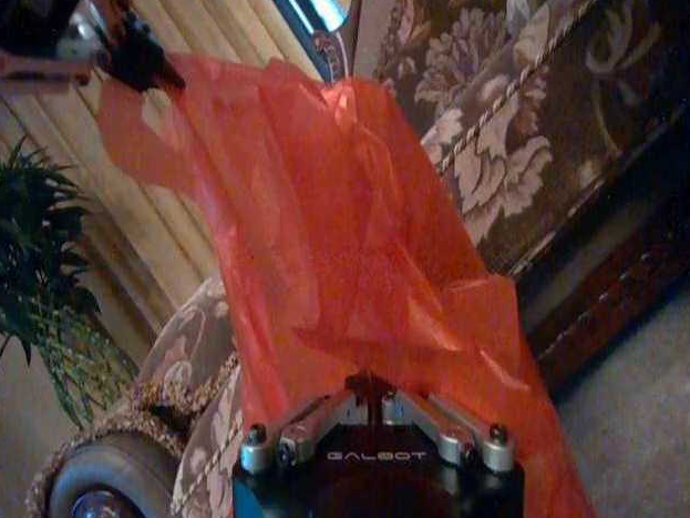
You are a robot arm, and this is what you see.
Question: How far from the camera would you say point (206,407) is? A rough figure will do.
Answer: 29 inches

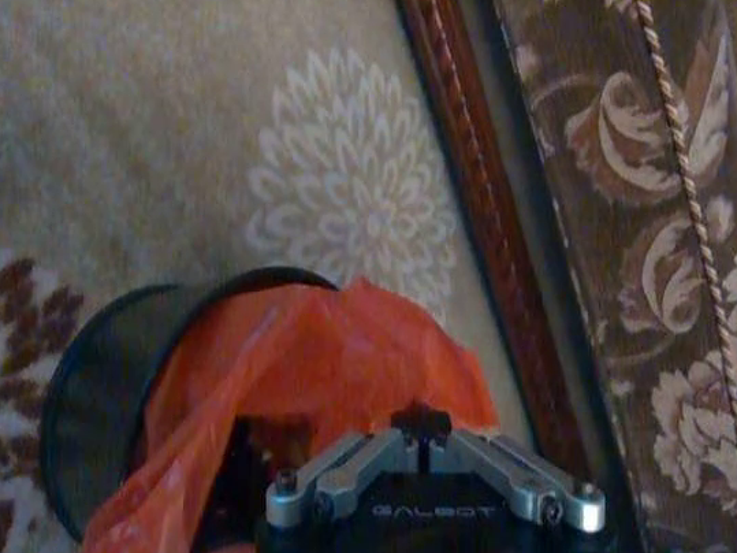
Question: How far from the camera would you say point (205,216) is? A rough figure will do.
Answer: 22 inches

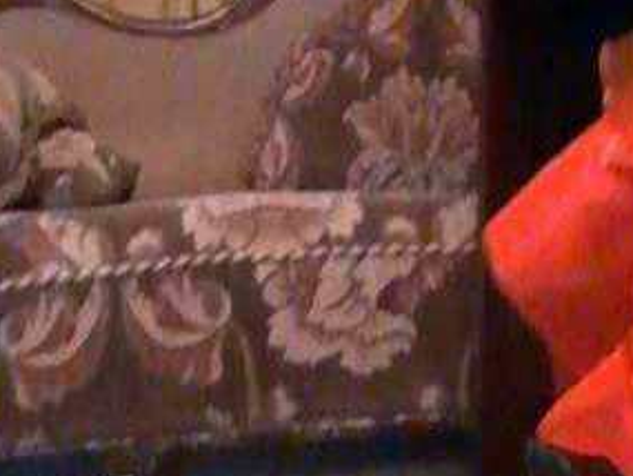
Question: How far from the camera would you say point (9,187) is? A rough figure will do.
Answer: 45 inches

